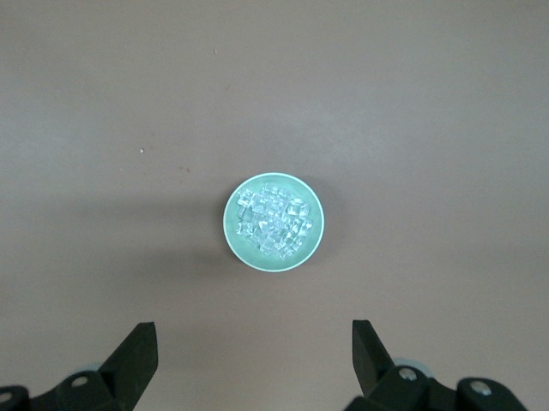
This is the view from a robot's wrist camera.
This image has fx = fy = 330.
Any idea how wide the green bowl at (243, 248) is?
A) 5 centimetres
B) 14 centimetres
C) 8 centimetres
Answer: B
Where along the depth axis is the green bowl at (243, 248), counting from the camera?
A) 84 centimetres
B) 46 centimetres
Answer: B
